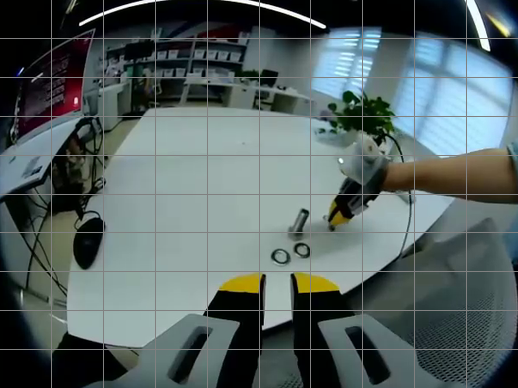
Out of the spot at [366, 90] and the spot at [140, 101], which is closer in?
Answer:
Should be the spot at [366, 90].
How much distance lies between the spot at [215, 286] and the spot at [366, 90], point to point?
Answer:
Approximately 357.1 centimeters.
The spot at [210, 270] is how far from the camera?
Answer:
27.2 centimeters from the camera.
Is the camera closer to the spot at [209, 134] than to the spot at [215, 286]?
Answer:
no
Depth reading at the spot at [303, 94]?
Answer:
Its depth is about 413.8 centimeters.
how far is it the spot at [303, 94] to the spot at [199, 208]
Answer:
About 476.6 centimeters.
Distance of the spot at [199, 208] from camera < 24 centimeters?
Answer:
no
